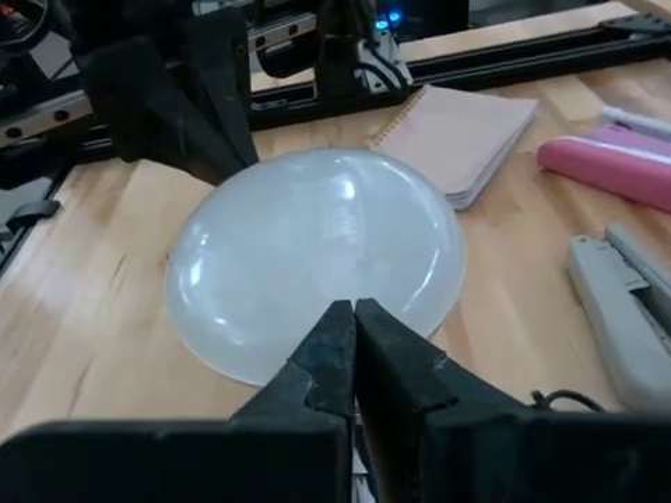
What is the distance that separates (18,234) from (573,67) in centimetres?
62.4

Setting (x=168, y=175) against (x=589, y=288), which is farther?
(x=168, y=175)

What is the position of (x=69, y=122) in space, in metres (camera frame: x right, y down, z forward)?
(-0.118, -0.057, 0.194)

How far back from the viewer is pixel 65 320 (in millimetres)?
358

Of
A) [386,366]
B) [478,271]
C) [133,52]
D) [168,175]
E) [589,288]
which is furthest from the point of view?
[168,175]

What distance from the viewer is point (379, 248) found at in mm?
126

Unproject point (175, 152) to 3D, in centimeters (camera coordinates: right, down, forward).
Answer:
(-6.9, -4.2, 19.1)

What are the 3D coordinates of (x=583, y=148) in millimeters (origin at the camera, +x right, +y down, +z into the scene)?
(198, -82, 371)

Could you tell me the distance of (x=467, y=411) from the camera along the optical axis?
59 millimetres

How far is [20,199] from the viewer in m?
0.522

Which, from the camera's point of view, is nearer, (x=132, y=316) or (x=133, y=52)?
(x=133, y=52)

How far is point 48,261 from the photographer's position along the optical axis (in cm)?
41.7

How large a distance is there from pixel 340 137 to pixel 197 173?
325 millimetres

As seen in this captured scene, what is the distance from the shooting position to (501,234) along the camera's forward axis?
13.96 inches

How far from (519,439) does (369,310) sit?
0.061m

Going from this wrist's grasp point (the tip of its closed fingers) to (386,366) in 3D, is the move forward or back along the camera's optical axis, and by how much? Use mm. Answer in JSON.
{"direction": "back", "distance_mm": 34}

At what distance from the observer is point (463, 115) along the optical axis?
0.463 meters

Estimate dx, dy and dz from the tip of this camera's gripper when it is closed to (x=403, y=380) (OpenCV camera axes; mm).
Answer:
(5, 1, -41)

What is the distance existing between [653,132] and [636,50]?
0.199 m

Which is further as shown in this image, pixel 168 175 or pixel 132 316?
pixel 168 175

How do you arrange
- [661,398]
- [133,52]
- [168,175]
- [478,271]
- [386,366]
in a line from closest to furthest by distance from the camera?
[386,366], [133,52], [661,398], [478,271], [168,175]

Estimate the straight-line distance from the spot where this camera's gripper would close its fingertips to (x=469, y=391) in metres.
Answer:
0.047

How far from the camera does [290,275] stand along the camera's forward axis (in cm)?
12.7

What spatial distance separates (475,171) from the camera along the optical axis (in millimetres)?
388

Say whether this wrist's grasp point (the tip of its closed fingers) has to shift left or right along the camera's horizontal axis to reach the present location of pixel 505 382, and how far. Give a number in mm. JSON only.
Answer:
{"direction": "right", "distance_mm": 94}

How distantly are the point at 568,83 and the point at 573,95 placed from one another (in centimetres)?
2.9

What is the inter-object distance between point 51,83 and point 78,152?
1.327 feet
